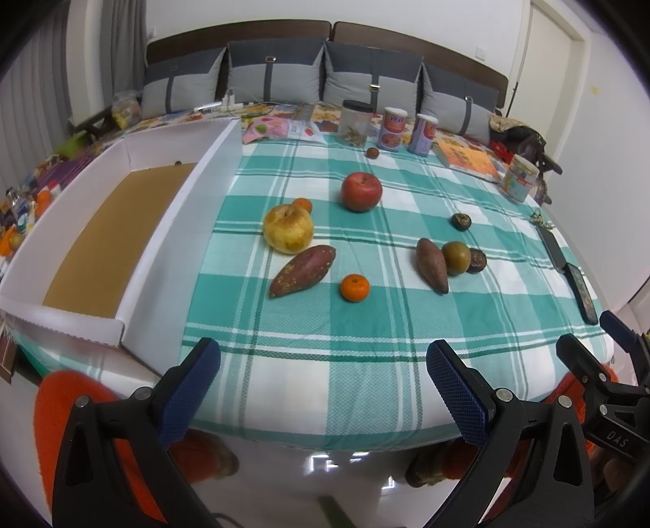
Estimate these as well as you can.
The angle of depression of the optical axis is 48 degrees.
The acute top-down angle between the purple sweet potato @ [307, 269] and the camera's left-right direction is 36 degrees.
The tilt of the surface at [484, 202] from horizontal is 0 degrees.
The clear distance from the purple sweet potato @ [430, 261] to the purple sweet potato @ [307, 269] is 11.9 cm.
